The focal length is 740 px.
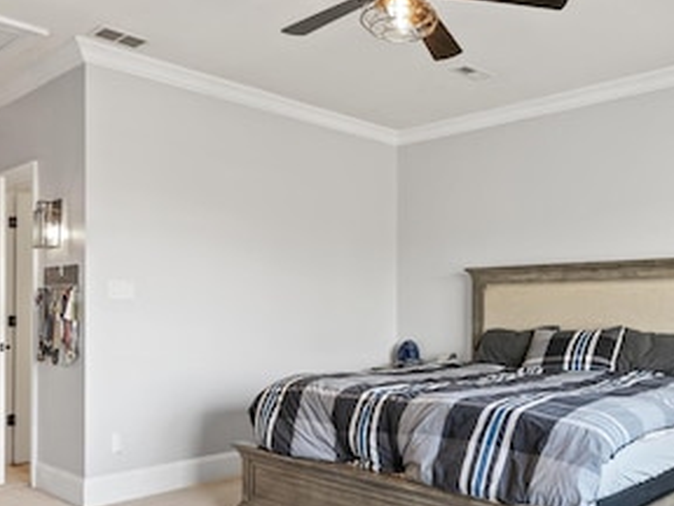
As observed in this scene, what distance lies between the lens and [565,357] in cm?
446

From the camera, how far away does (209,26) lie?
4.15m

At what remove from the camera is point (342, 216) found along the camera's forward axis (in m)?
5.94

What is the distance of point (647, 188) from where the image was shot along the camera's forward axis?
4706 millimetres

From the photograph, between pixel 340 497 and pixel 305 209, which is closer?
pixel 340 497

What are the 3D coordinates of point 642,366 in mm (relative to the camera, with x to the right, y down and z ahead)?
(1818, 676, 4185)

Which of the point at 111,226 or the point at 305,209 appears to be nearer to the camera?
the point at 111,226

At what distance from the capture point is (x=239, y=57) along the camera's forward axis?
15.1 ft

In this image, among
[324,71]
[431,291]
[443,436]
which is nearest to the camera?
[443,436]

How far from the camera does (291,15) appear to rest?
3.92 meters

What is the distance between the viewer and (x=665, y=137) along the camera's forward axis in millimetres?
4616

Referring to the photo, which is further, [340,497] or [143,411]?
[143,411]

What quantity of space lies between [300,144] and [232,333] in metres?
1.52

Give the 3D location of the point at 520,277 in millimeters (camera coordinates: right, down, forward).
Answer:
(1355, 186, 5291)

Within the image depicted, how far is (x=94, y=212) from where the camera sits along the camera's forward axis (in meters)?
4.54

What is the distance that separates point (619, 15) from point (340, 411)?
2419 mm

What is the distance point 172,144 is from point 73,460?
2029mm

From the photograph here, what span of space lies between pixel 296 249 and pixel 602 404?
303 centimetres

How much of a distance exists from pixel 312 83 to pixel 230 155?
2.44 ft

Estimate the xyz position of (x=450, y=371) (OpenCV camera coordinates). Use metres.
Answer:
(0.71, 0.74, 4.49)

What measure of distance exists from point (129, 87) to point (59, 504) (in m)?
2.52

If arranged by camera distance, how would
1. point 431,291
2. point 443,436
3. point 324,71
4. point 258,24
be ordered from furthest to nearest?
point 431,291 > point 324,71 > point 258,24 > point 443,436

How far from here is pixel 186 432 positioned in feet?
15.9
